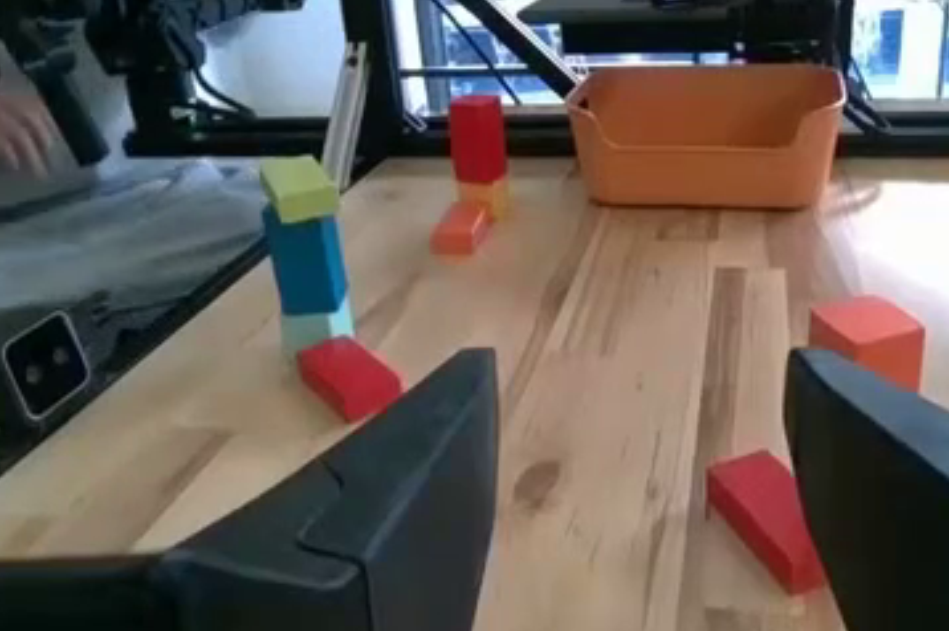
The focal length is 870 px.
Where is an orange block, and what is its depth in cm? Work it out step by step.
Position in the image: (860, 327)
Opposite edges: (816, 308), (920, 355)
Span in pixels = sqrt((920 - 816)^2 + (355 - 308)^2) = 114 px
Real span ≈ 4.0 cm
Distance = focal length * real span / span in pixels = 870 * 4.0 / 114 = 30.5 cm
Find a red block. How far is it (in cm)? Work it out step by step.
Position in the image: (748, 483)
Opposite edges: (740, 461), (782, 586)
Span in pixels = sqrt((782 - 740)^2 + (586 - 461)^2) = 132 px
Real span ≈ 5.3 cm
Distance = focal length * real span / span in pixels = 870 * 5.3 / 132 = 34.9 cm
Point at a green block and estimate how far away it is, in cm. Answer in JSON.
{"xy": [300, 192], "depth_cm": 42.0}
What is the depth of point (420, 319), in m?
0.514
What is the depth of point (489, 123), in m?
0.631
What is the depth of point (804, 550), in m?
0.308
